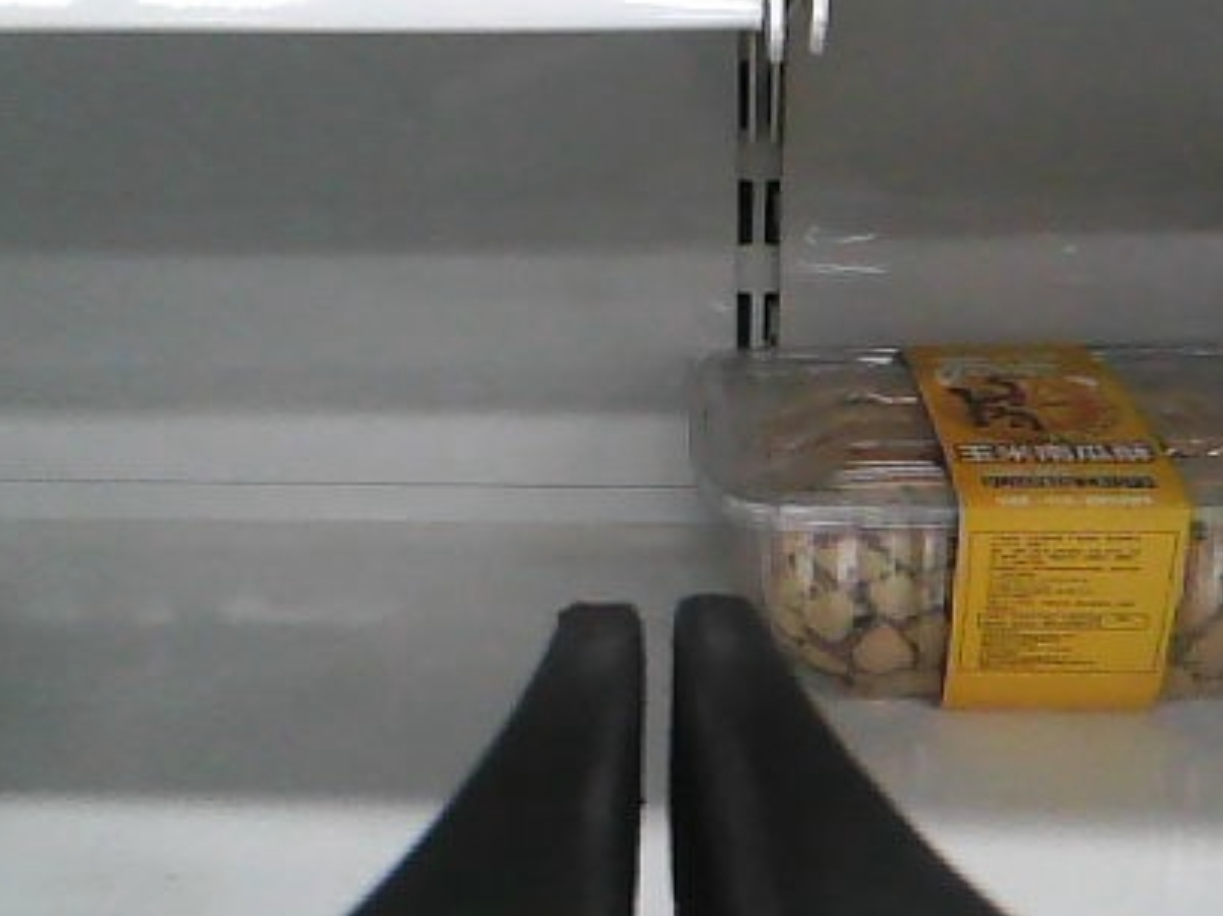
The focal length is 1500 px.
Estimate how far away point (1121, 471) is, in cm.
49.5
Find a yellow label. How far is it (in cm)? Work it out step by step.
Pixel: (1042, 523)
Opposite edges: (960, 534), (1189, 511)
Apparent size = √((1189 − 960)² + (534 − 511)²) = 230 px
Physical size ≈ 7.2 cm
Depth = focal length × physical size ÷ apparent size = 1500 × 7.2 ÷ 230 = 47.0 cm
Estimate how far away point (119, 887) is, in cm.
45.5
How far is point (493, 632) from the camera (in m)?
0.590
